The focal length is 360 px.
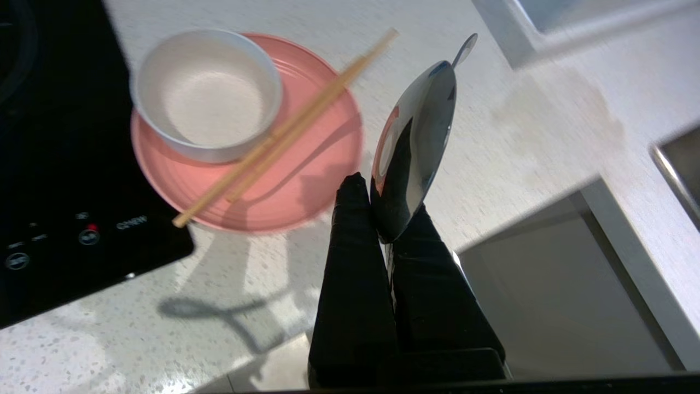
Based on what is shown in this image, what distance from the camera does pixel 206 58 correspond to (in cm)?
33.6

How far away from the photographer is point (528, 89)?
47.6 cm

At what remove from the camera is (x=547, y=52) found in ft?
1.49

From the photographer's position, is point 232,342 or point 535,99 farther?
point 535,99

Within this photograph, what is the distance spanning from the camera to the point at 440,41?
0.46m

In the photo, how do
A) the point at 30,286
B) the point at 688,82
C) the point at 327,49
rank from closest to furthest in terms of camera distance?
the point at 30,286 → the point at 327,49 → the point at 688,82

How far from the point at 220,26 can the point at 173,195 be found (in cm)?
21.3

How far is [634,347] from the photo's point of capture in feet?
1.62

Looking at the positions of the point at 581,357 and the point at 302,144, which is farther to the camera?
the point at 581,357

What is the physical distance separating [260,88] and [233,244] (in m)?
0.15

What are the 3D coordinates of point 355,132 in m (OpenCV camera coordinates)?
(0.008, -0.068, 0.354)

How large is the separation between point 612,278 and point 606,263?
23 mm

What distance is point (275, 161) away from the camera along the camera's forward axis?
35.3 cm

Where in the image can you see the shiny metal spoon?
(414, 156)

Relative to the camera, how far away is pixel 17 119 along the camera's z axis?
0.996 feet

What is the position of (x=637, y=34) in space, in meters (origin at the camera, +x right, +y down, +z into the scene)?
(0.477, -0.273, 0.575)

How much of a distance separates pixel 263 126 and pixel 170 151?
0.09m

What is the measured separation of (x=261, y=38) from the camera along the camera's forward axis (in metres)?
0.36
